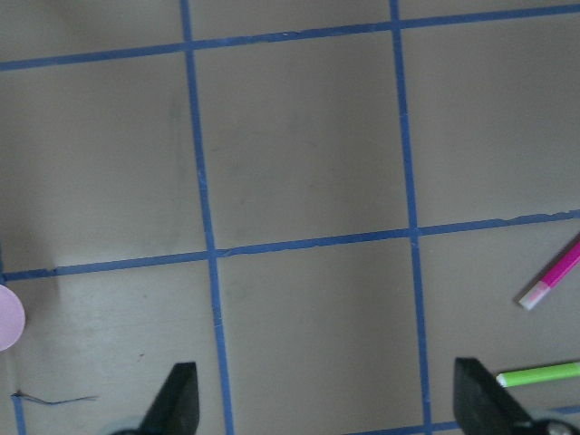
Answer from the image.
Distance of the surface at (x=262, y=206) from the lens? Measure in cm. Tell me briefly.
Roughly 48.8 cm.

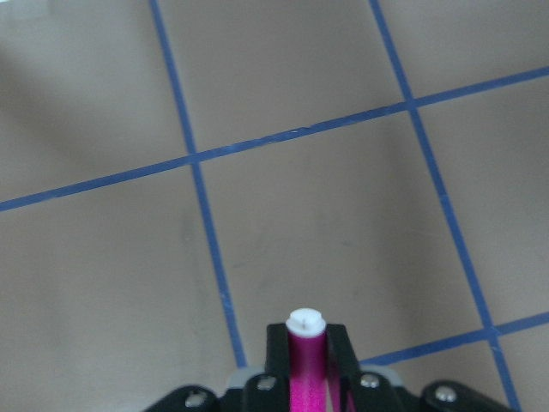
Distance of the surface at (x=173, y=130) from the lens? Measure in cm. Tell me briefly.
Roughly 42.5 cm.

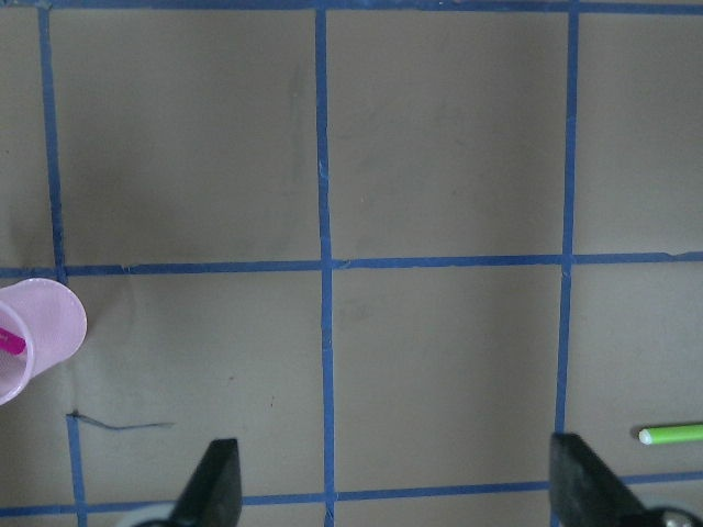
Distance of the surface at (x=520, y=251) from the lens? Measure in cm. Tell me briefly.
Roughly 49.9 cm.

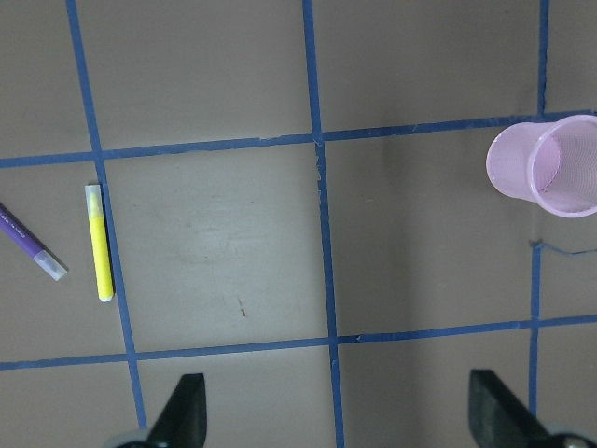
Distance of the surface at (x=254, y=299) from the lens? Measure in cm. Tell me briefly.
Roughly 50.5 cm.

